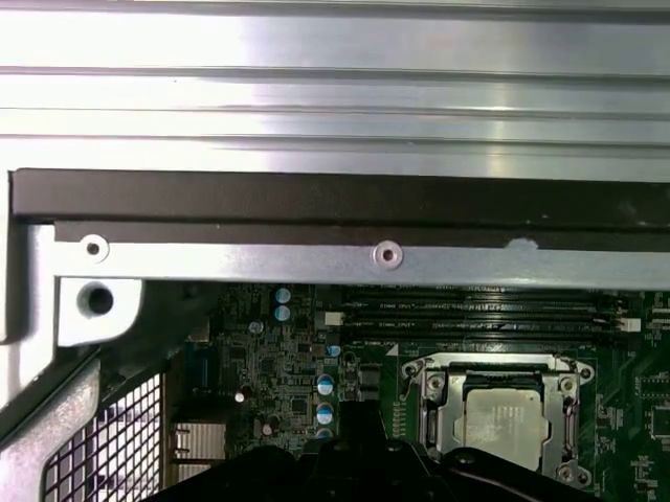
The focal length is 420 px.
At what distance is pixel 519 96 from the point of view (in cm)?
24.1

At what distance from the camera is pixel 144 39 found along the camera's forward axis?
234 millimetres

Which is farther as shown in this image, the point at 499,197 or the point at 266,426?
the point at 266,426

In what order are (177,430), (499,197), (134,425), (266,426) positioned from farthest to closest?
(266,426), (177,430), (134,425), (499,197)

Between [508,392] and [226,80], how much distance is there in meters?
0.231

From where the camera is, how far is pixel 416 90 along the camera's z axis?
0.240m

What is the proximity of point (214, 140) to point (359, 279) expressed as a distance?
199 millimetres

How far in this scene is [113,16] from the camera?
234 millimetres

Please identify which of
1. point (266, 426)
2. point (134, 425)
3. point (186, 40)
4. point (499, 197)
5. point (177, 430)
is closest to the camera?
point (499, 197)

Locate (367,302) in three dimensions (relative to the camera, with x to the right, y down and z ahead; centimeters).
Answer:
(1.8, 2.4, 21.9)

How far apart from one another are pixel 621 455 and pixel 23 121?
1.248 feet

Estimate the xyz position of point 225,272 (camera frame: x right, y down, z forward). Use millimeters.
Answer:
(-18, 3, 71)

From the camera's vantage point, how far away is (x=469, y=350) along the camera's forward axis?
0.220 meters

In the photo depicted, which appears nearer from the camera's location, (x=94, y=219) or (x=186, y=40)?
(x=94, y=219)

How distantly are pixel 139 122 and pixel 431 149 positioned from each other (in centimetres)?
16.9

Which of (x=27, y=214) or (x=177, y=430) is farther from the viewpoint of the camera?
(x=177, y=430)

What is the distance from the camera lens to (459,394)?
0.215 metres

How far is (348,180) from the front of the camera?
0.069 meters

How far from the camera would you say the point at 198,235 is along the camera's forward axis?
0.231ft

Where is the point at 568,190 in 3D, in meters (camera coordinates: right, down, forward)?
(0.040, -0.011, 0.069)

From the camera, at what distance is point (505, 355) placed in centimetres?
22.0

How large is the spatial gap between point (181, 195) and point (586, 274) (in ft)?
0.232

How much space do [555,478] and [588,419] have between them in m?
0.036
